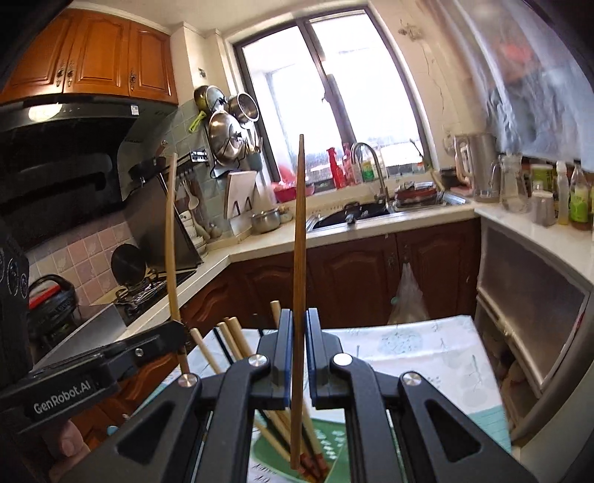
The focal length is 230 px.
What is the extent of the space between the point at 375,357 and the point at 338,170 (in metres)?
1.17

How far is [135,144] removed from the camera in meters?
1.00

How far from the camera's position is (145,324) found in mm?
513

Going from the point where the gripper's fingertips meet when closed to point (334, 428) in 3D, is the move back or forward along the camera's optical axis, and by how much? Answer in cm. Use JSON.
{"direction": "forward", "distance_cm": 2.6}

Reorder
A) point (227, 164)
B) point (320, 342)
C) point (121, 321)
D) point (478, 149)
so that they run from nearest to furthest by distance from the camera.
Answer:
point (320, 342) < point (121, 321) < point (478, 149) < point (227, 164)

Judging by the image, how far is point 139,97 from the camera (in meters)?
0.66

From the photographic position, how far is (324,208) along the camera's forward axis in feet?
4.42

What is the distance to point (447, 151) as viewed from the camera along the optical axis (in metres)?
1.03

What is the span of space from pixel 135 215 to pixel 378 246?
1130mm

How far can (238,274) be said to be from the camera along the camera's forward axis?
100.3cm

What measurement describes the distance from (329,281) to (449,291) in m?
0.53

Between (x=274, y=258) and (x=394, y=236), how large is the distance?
1.588ft

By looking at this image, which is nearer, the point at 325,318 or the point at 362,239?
the point at 362,239

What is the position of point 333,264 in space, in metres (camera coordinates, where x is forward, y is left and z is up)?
(0.885, -0.139, -0.033)

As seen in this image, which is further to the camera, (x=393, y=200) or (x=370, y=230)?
(x=393, y=200)

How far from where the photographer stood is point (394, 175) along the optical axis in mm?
1228

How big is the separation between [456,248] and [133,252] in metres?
1.52

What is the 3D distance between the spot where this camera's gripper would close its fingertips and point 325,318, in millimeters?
887

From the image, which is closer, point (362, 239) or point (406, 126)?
point (362, 239)

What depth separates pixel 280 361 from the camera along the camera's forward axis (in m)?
0.08

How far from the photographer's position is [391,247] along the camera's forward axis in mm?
809

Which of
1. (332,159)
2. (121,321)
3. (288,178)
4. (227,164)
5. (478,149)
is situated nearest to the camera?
(121,321)

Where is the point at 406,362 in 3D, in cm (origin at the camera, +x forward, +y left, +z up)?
(32.9, -18.7, -18.3)

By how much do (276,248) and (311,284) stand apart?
206 mm

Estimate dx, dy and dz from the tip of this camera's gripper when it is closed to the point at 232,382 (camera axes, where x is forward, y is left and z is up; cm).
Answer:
(-6.3, 2.3, -0.6)

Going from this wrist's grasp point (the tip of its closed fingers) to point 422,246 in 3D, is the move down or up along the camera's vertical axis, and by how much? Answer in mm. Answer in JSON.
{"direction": "up", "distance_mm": 75}

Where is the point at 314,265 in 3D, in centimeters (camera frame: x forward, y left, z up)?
(90.2, -6.6, -3.8)
